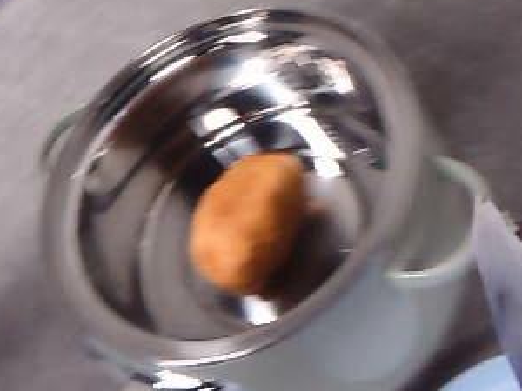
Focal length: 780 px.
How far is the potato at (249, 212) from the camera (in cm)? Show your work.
Physical span ≈ 8.8 cm
Edges: (220, 287), (273, 153)
Span in the image = sqrt((273 - 220)^2 + (287 - 153)^2) = 144 px
Depth = focal length * physical span / span in the image = 780 * 8.8 / 144 = 47.7 cm
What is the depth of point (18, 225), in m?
0.690
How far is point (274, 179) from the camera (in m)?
0.477
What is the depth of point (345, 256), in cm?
49.9
